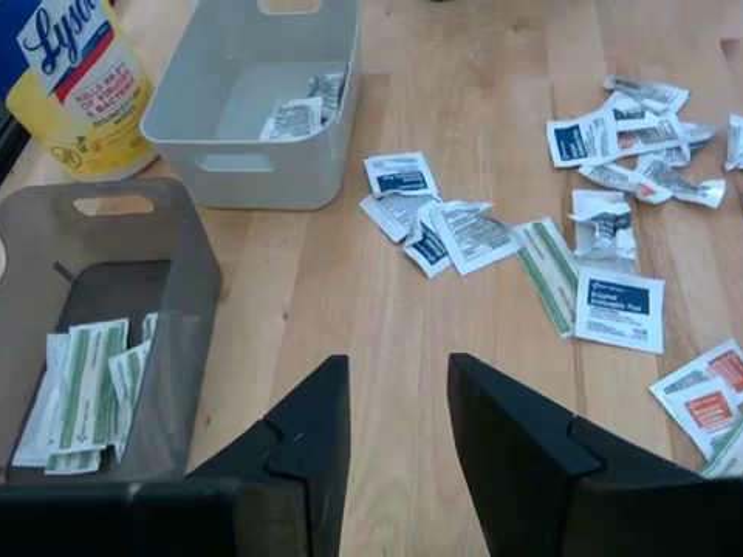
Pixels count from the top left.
Prompt: The green-striped packet near <545, 254> would vanish from the frame earliest under a pan in which direction, right or left?
Response: left

Prompt: If this photo were flipped left-to-right, on which side would the light grey bin near <248, 56> appear, left or right?
Response: right

Prompt: Does moving the green-striped packet near <545, 254> to the image centre require decreasing its x-coordinate?
Response: yes

